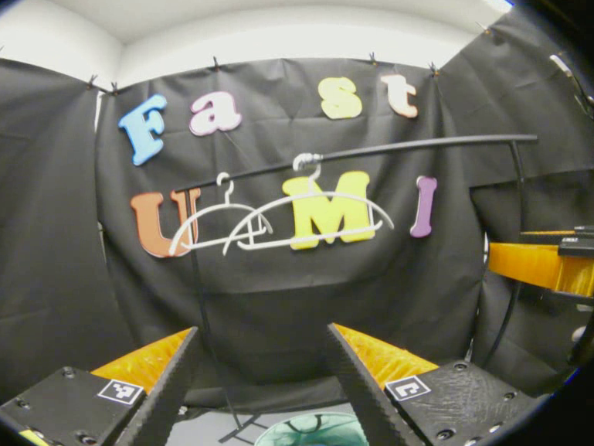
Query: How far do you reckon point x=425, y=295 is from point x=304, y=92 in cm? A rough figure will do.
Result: 108 cm.
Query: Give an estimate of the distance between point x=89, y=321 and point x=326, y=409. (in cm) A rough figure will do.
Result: 122 cm.
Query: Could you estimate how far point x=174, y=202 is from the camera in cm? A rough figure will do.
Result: 87 cm.
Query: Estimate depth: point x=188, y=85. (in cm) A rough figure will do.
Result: 85 cm.
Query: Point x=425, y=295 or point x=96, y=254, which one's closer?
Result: Point x=96, y=254.
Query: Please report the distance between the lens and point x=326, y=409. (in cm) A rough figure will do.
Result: 94 cm.
